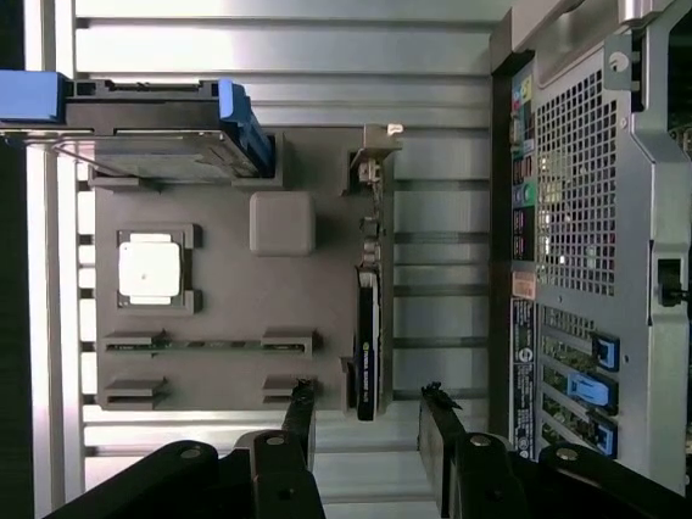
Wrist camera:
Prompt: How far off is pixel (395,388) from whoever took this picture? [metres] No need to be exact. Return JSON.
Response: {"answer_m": 0.37}

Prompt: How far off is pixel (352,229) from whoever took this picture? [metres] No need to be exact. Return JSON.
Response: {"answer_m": 0.36}

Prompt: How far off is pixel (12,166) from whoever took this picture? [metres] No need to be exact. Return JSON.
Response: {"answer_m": 1.16}

